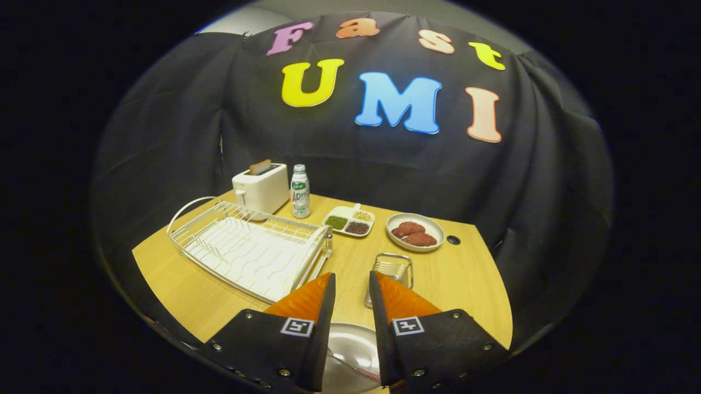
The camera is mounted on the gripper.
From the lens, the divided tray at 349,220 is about 590mm away.
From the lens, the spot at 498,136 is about 544mm away.
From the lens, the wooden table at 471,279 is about 372mm away.
